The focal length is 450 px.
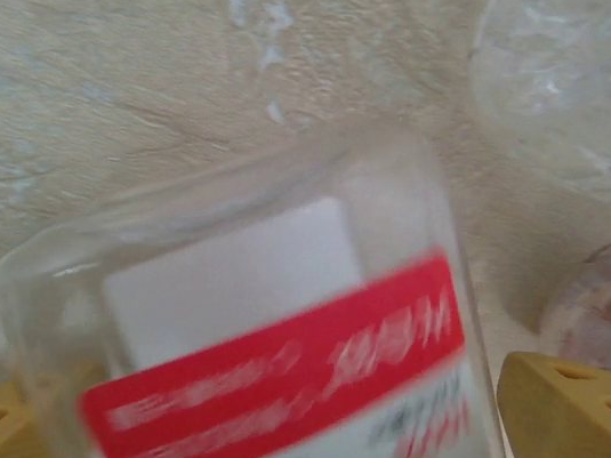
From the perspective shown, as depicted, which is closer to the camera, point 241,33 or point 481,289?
point 241,33

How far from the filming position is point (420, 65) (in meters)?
0.105

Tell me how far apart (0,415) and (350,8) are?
4.05 inches

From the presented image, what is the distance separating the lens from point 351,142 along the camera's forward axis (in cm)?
10.3

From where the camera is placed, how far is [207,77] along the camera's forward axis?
0.092 meters

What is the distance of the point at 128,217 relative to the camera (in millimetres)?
91

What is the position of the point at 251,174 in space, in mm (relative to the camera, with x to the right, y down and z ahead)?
(-12, -12, 97)

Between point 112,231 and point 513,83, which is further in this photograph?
point 513,83

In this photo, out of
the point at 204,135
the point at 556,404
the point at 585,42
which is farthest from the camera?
the point at 585,42

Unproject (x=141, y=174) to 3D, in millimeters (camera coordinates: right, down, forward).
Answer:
(-34, -11, 92)

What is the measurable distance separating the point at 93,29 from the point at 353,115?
57 millimetres

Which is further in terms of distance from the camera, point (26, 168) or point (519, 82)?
point (519, 82)

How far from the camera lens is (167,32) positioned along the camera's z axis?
3.47 inches

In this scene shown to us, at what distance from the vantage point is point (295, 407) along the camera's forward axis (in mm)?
59

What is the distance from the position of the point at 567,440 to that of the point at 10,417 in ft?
0.288

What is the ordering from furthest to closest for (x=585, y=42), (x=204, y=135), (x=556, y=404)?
1. (x=585, y=42)
2. (x=204, y=135)
3. (x=556, y=404)

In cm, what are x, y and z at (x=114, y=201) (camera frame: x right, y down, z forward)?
(-3.9, -0.6, 9.1)

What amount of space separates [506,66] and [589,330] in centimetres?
6.7

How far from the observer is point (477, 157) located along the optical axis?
114mm

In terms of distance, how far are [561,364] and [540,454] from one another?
0.016 meters

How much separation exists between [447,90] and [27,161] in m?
0.094

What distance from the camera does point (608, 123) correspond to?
12.3cm

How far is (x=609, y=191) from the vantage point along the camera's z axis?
12.8cm
